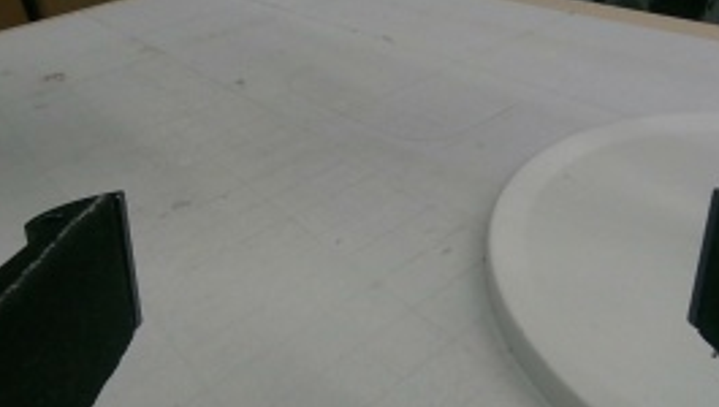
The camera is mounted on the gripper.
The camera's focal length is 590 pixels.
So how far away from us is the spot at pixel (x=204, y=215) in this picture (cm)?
~26.6 cm

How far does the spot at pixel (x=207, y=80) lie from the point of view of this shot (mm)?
~406 mm

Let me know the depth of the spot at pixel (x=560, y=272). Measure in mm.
~198 mm

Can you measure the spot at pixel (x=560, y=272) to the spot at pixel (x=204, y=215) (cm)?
~15.4 cm

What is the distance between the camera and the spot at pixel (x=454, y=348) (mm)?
~189 mm

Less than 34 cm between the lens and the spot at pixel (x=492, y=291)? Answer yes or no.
Yes

